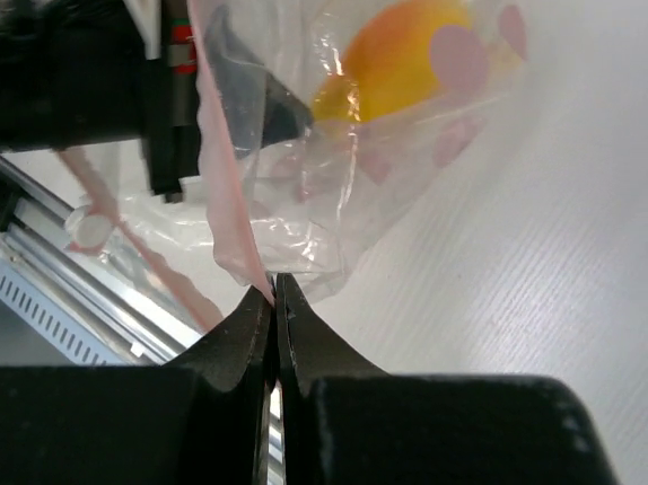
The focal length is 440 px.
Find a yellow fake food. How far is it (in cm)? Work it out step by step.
Pixel: (383, 76)
Edge pixels: (355, 38), (436, 90)
Apparent span = √((436 - 355)² + (90 - 38)²) = 96 px
Actual span ≈ 7.1 cm
Depth = focal length · actual span / apparent span = 440 · 7.1 / 96 = 32.5 cm
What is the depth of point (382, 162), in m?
0.321
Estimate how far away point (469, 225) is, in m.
0.306
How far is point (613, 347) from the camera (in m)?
0.278
